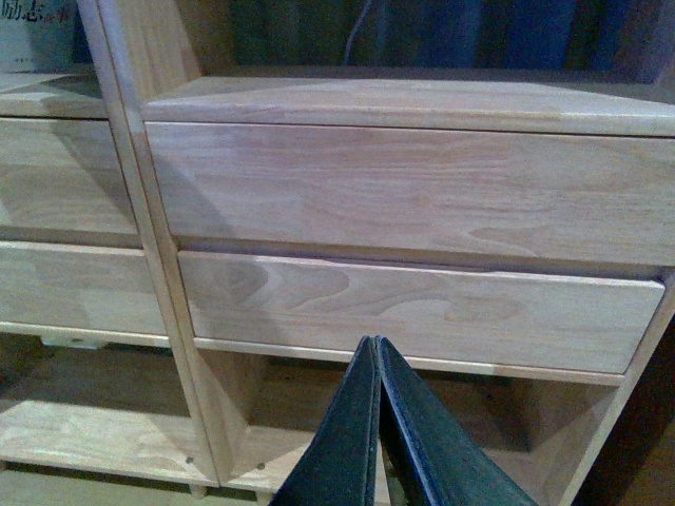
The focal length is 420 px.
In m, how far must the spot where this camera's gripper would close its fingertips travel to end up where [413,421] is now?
0.03

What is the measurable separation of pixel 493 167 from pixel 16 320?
0.68 metres

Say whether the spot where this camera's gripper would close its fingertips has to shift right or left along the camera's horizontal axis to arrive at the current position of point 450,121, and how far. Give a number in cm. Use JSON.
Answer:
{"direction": "right", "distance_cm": 9.6}

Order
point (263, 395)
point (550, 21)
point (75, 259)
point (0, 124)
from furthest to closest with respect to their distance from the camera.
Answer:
point (263, 395), point (550, 21), point (75, 259), point (0, 124)

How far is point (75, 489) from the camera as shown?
87.1 cm

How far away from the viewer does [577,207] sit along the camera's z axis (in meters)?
0.41

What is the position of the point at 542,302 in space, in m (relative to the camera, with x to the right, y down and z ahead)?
(0.234, 0.050, 0.478)

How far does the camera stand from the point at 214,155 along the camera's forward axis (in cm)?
43.1

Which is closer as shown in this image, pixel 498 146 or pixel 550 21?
pixel 498 146

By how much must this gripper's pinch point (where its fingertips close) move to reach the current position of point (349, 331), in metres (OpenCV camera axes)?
(0.007, 0.071, 0.437)

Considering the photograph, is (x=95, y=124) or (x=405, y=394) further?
(x=95, y=124)

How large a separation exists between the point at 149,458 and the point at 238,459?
189mm

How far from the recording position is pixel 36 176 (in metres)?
0.48

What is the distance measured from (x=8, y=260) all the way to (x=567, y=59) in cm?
88.8

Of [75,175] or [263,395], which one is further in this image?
[263,395]

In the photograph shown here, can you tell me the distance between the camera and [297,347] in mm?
565

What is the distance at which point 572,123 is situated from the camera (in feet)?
1.23

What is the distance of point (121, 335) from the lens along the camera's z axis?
601 millimetres

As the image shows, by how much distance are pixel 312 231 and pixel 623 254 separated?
0.33 metres

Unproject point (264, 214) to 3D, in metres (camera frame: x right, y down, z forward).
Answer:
(-0.081, -0.048, 0.461)

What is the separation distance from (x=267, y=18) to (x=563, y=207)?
567 millimetres

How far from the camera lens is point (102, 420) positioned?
0.92 metres

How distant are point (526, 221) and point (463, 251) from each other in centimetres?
7.0

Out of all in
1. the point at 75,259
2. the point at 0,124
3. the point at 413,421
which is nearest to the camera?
the point at 413,421

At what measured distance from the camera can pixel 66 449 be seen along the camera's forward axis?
85.8cm

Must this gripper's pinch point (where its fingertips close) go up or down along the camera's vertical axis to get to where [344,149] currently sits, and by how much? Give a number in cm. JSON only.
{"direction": "up", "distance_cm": 12.9}

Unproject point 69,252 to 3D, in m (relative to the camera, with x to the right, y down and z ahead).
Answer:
(-0.343, -0.007, 0.532)
